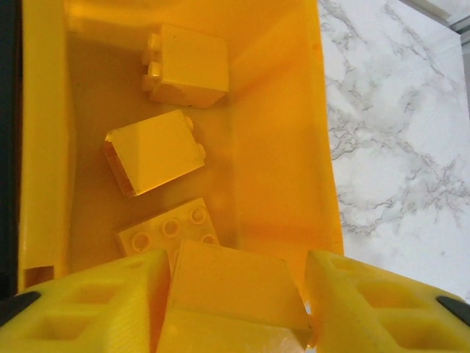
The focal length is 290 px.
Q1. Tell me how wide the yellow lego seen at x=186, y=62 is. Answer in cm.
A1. 4.8 cm.

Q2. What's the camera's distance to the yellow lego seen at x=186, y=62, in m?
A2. 0.153 m.

